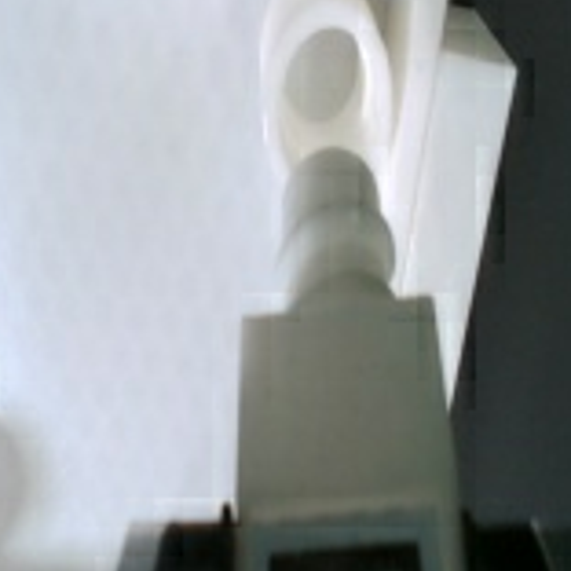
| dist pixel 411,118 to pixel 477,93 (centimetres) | 1.7 |
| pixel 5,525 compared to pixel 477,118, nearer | pixel 477,118 |
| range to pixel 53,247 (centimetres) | 17.5 |
